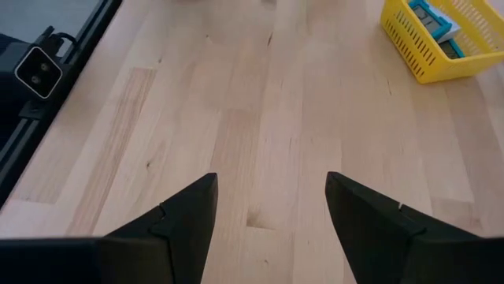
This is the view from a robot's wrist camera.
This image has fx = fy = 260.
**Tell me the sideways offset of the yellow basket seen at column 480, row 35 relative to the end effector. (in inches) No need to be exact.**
right: 12 in

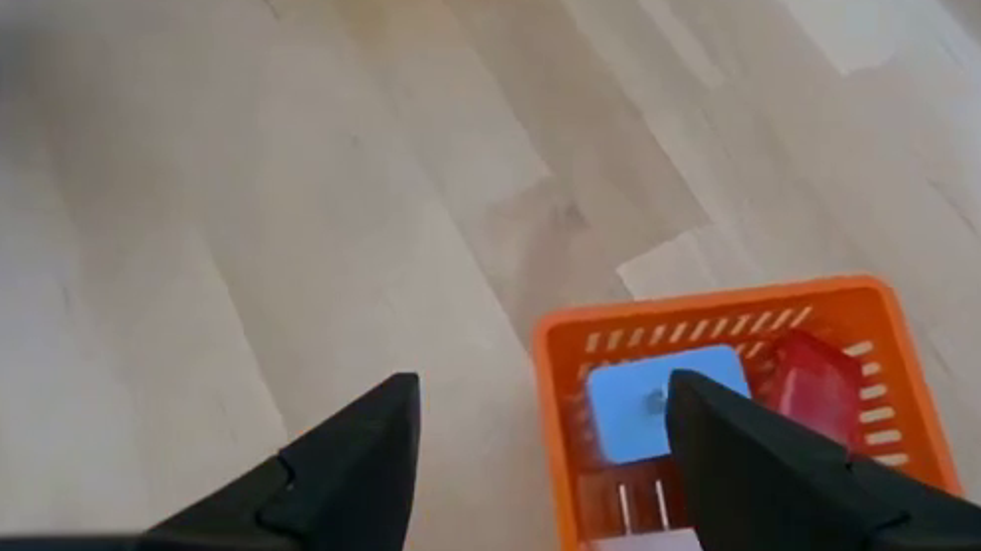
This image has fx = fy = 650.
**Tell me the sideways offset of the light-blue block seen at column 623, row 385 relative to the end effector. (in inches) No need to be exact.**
right: 1 in

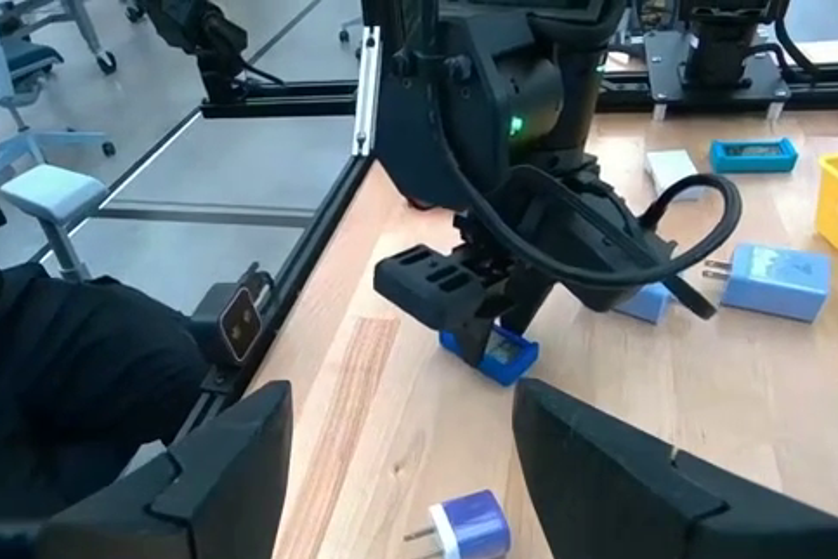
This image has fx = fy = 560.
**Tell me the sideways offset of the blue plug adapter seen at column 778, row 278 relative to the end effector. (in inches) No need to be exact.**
right: 11 in

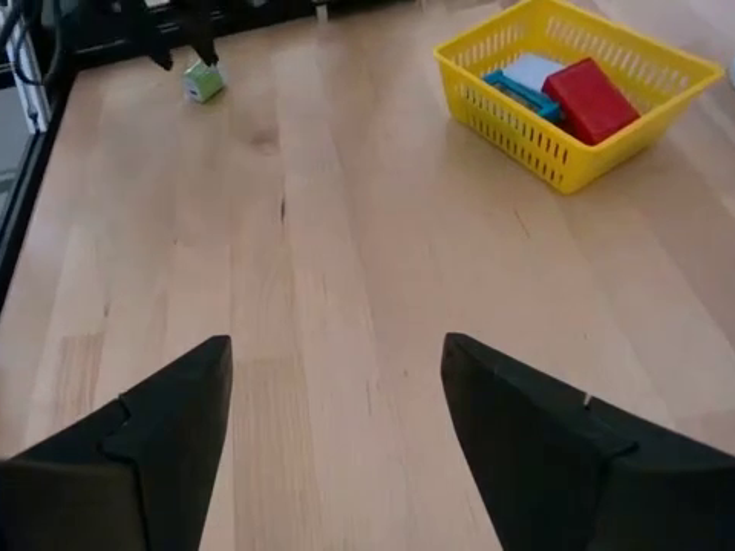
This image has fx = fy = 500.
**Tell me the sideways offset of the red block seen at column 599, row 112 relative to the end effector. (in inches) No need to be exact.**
right: 8 in

